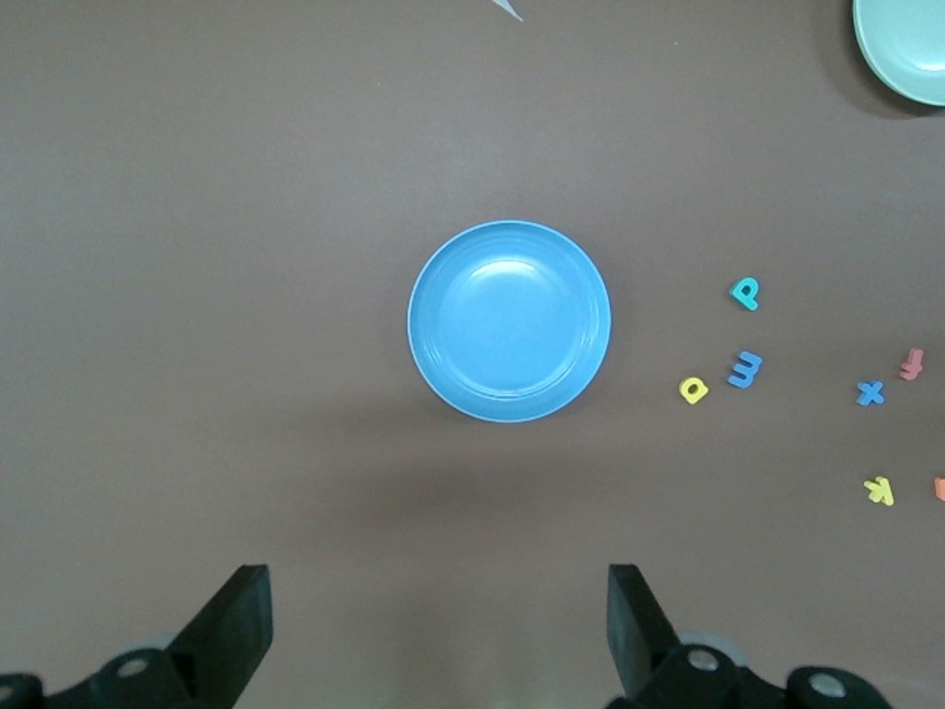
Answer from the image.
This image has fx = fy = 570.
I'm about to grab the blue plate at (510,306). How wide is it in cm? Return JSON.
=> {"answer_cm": 19.6}
